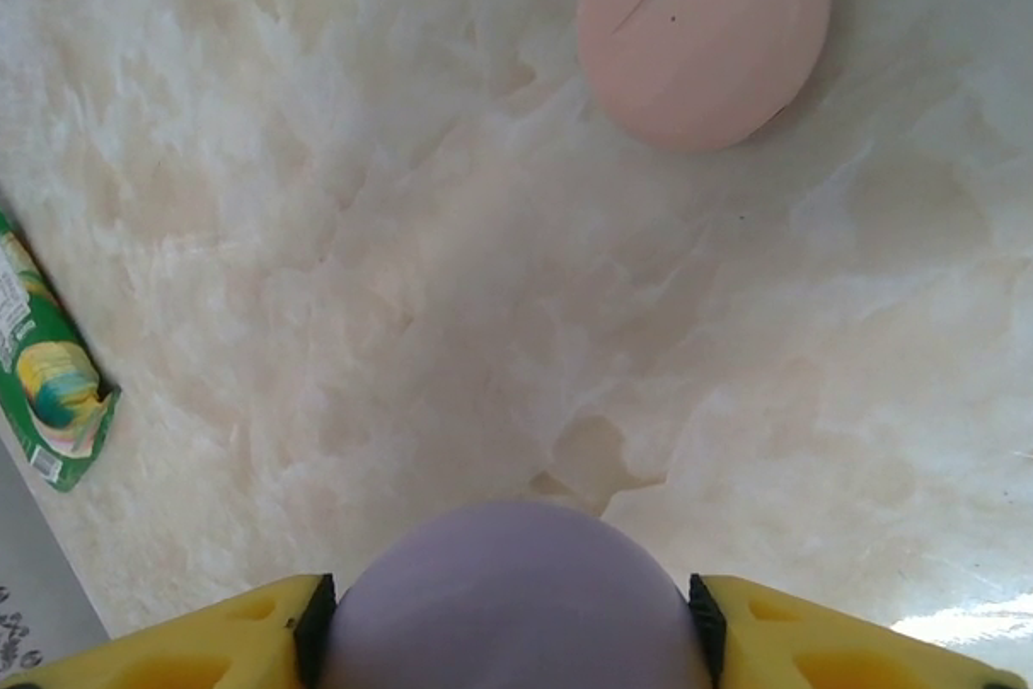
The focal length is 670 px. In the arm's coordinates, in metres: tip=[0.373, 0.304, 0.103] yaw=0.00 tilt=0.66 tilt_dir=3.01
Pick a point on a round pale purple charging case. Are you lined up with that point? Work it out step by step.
Round pale purple charging case: pixel (515, 643)
Going straight down, the gripper lands at: (514, 613)
Gap right in the image: about 0.009 m
Gap up in the image: about 0.009 m (as if seen from straight overhead; perspective puts the point's pixel below the landing spot)
Image right, in the arm's axes = (cos(yaw), sin(yaw)) = (cos(0.00), sin(0.00)) = (1.000, 0.000)
Image up, in the arm's axes = (-sin(yaw), cos(yaw)) = (0.000, 1.000)
Move = gap right * image right + gap up * image up = 0.009 * (1.000, 0.000) + 0.009 * (0.000, 1.000) = (0.009, 0.009) m
Goal = tip + move = (0.373, 0.304) + (0.009, 0.009) = (0.382, 0.313) m
Length of the move = sqrt(0.009^2 + 0.009^2) = 0.013 m
Lined up (within 0.02 m)? 0.013 < 0.02, so yes
